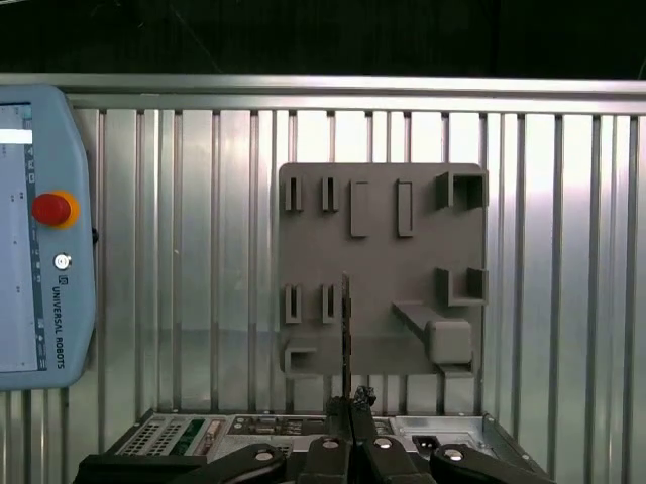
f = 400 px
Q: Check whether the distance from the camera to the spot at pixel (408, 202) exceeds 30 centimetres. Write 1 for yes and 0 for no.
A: 1
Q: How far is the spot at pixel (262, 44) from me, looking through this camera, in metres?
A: 1.202 metres
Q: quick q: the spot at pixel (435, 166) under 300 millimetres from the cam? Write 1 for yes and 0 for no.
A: 0
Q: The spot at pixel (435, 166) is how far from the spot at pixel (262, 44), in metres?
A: 0.999 metres
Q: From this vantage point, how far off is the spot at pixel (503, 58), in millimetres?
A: 1216 millimetres
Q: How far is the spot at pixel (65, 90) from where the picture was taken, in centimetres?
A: 41.3 centimetres
